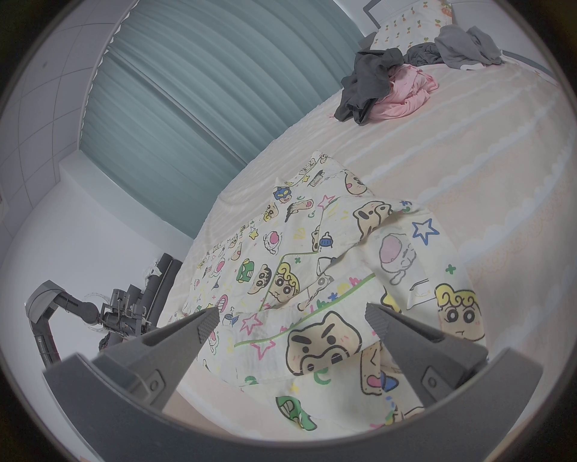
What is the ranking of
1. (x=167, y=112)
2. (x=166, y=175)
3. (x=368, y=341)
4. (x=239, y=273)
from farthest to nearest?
1. (x=166, y=175)
2. (x=167, y=112)
3. (x=239, y=273)
4. (x=368, y=341)

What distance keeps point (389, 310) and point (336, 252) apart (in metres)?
0.095

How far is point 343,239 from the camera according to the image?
16.0 centimetres

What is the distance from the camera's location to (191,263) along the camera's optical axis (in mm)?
672

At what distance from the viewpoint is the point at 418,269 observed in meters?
0.101

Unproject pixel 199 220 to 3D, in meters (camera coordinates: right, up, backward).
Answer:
(-1.288, 0.167, -2.086)

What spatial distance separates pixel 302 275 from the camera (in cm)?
18.1

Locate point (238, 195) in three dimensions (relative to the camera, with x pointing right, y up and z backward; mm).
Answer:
(-246, 178, -738)

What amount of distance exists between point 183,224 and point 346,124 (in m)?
2.486

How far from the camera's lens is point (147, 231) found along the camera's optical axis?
1.767 m

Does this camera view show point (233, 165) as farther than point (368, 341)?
Yes

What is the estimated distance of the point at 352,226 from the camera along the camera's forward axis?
0.154 metres

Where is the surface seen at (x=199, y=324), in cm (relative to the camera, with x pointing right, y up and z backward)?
(-4.6, -4.9, -6.7)

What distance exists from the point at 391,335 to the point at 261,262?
0.231 m

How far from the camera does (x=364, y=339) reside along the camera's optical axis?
0.288 ft

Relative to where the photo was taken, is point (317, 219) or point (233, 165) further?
point (233, 165)

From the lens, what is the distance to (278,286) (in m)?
0.180

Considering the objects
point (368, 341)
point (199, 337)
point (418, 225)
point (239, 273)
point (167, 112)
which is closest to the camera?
point (199, 337)

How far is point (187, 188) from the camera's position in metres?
1.708

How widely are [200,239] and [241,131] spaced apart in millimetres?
1118

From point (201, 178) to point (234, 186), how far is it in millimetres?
959

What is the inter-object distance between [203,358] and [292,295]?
0.758ft

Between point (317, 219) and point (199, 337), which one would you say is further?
point (317, 219)
